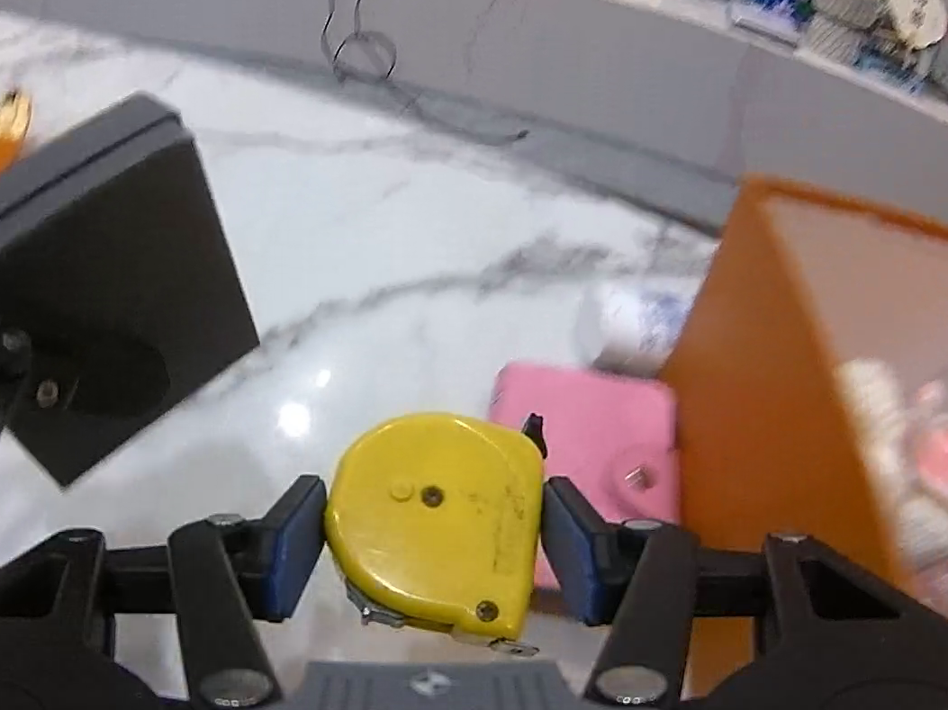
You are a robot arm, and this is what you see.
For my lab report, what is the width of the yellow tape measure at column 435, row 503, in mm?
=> 39 mm.
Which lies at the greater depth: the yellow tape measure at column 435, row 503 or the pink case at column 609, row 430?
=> The pink case.
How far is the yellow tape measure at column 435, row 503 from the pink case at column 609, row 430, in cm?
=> 14.7 cm.
